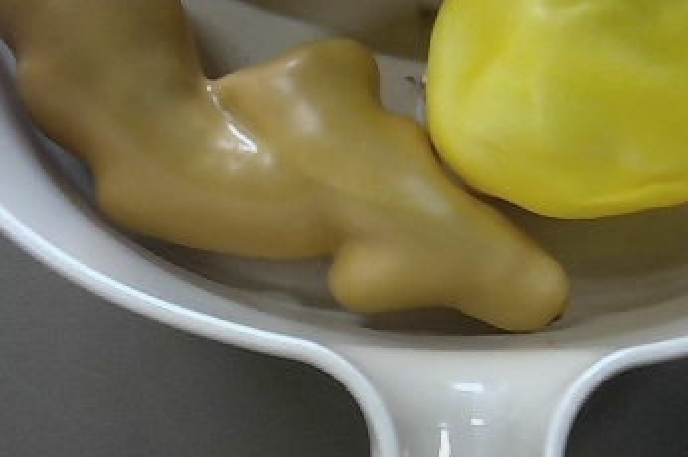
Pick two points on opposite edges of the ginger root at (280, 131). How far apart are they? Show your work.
Real size ≈ 4.8 cm
Edges: (218, 250), (328, 41)
Size in pixels = √((328 − 218)² + (250 − 41)²) = 236 px
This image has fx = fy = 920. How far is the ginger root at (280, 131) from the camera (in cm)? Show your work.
Distance from the camera = focal length × real size ÷ size in pixels = 920 × 4.8 ÷ 236 = 18.7 cm
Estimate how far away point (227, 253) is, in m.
0.190
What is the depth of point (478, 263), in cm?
18.3
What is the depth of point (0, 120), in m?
0.184
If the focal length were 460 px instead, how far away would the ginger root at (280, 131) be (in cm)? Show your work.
Distance from the camera = focal length × real size ÷ size in pixels = 460 × 4.8 ÷ 236 = 9.4 cm
